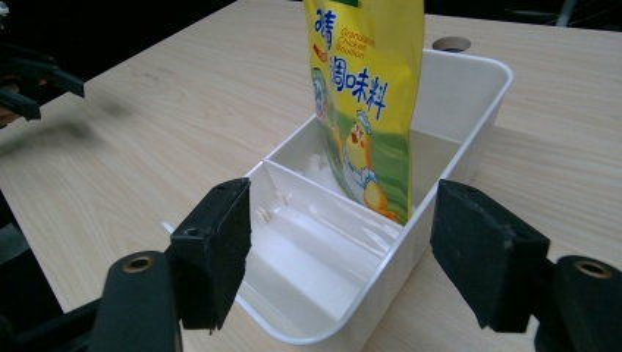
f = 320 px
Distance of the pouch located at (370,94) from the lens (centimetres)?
16.8 centimetres.
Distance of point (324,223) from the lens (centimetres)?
26.5 centimetres.
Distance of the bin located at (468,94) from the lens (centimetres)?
25.4 centimetres.
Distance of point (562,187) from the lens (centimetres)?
25.5 centimetres.
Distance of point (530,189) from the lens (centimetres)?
25.9 centimetres.
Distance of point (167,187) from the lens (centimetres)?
34.8 centimetres.
